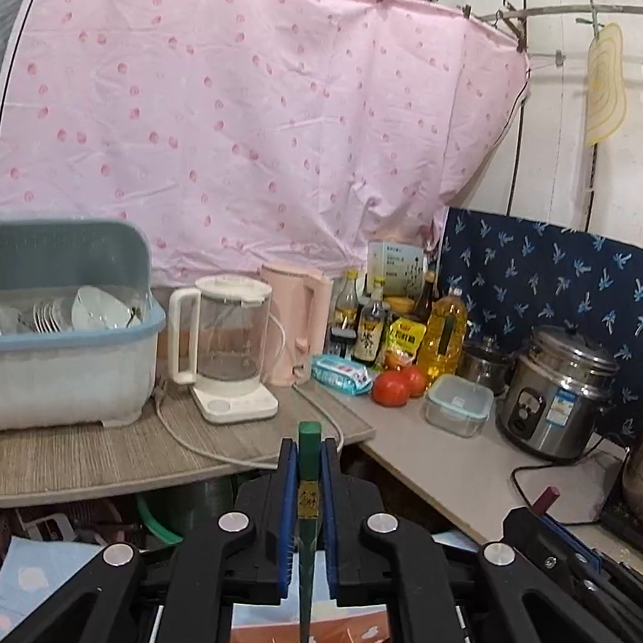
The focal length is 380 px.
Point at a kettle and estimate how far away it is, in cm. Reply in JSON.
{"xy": [302, 291], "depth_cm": 72.3}
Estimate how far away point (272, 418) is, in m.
0.671
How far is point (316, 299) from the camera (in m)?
0.718
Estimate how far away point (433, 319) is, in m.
0.915
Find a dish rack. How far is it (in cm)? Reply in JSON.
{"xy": [63, 377], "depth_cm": 44.6}
